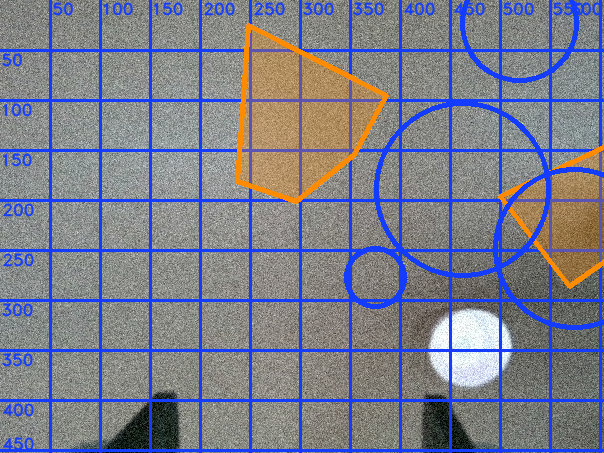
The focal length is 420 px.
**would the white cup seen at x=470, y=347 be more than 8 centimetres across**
Yes

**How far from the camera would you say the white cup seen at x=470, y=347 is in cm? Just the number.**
64.9

